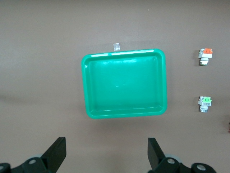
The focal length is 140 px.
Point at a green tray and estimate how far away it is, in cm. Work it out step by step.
Pixel: (88, 86)
Edges: (83, 87), (166, 81)
Apparent size = √((166 − 83)² + (87 − 81)²) = 83 px
True size ≈ 32.8 cm
Depth = focal length × true size ÷ apparent size = 140 × 32.8 ÷ 83 = 55.3 cm
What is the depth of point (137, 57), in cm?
56.8
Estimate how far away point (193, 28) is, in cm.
54.4
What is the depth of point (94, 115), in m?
0.575
